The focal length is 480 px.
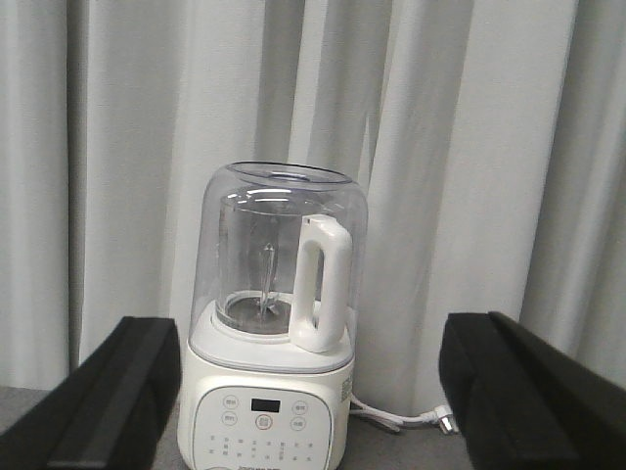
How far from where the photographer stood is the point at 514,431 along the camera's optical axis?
0.238 ft

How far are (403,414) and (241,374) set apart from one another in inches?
12.61

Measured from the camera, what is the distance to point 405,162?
66.2cm

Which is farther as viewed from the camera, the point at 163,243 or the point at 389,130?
the point at 163,243

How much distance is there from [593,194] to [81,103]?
27.66 inches

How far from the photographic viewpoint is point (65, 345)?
2.302 ft

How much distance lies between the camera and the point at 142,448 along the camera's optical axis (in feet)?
0.280

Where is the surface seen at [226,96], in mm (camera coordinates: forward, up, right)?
(626, 161, -110)

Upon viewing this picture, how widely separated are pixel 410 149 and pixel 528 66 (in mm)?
182

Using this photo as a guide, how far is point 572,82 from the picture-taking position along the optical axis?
653 mm

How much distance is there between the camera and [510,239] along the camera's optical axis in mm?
677

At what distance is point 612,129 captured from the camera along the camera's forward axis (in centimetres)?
64.6

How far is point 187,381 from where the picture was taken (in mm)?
531

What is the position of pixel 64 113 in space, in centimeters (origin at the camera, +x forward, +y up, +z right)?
(63.8, 14.1, -32.3)

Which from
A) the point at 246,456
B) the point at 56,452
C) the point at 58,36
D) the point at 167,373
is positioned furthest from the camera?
the point at 58,36

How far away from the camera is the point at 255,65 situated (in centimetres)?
62.0

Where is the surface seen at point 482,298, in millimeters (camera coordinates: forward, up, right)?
(700, -111, 246)

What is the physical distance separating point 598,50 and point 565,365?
68.8 centimetres

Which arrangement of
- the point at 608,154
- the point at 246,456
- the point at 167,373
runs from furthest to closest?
the point at 608,154 → the point at 246,456 → the point at 167,373

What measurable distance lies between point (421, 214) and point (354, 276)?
0.638ft

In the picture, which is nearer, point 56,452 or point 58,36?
point 56,452

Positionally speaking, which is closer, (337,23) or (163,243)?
(337,23)
